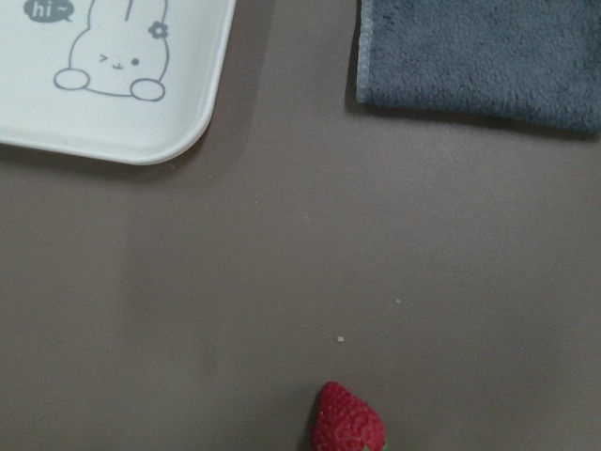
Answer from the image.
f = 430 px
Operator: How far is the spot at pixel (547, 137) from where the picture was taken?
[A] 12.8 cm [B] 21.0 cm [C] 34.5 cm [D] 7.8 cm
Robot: [B] 21.0 cm
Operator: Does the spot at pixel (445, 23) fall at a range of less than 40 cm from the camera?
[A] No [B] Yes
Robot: [B] Yes
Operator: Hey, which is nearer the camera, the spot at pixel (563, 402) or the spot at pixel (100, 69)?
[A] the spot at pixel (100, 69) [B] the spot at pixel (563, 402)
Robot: [B] the spot at pixel (563, 402)
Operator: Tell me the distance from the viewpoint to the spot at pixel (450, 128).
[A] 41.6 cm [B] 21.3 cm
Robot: [B] 21.3 cm
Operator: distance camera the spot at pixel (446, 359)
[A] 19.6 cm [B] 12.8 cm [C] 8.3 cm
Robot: [A] 19.6 cm
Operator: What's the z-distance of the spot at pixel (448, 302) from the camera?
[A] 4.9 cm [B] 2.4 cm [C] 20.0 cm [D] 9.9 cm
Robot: [C] 20.0 cm
